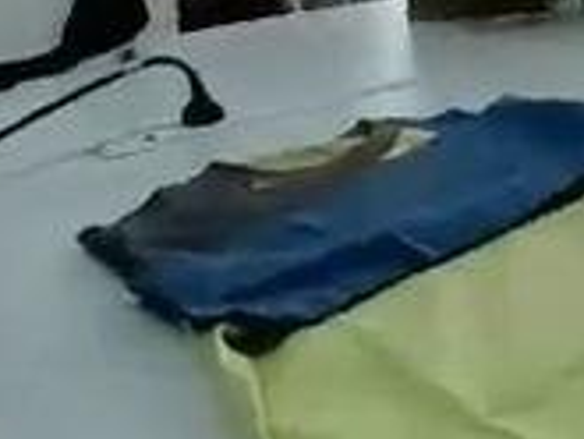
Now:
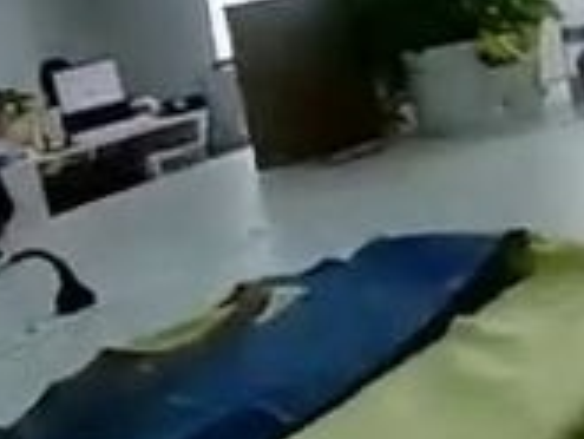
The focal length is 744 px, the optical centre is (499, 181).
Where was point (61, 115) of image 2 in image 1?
out of view
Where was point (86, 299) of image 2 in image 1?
[214, 114]
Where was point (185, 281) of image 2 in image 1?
[317, 112]
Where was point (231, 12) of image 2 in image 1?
out of view
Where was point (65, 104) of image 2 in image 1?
out of view
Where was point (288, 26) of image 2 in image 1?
out of view
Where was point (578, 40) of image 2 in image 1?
out of view
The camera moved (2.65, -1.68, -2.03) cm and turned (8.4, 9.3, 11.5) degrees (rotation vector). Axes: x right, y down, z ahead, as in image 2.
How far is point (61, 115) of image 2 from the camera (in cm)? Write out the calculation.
Same point in image 1: out of view, so can't triangulate
Depth ≈ 294.5 cm
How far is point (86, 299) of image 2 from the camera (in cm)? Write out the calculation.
Same point in image 1: (214, 114)
Lens distortion: too large to triangulate
Depth ≈ 54.5 cm
